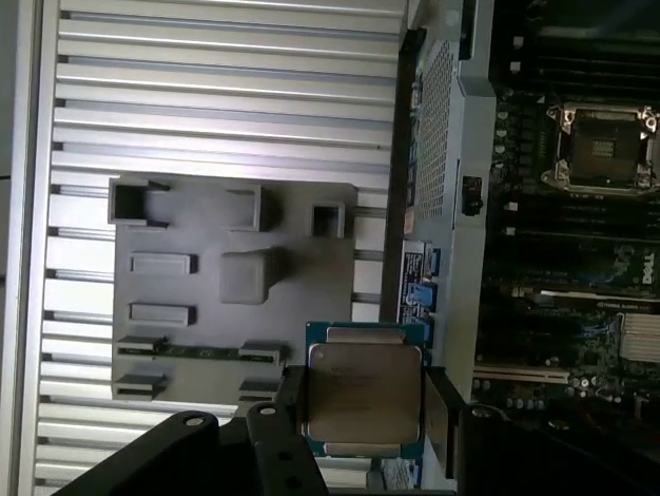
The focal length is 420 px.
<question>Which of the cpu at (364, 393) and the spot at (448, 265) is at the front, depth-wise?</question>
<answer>The cpu at (364, 393)</answer>
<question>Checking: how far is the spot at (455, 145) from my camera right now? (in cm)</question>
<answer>21.7 centimetres</answer>
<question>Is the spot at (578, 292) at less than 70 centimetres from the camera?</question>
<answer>Yes</answer>
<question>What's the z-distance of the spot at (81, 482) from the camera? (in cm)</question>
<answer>7.7 centimetres</answer>
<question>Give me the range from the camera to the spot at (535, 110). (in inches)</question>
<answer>14.0 inches</answer>
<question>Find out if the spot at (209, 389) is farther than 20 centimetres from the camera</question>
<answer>Yes</answer>
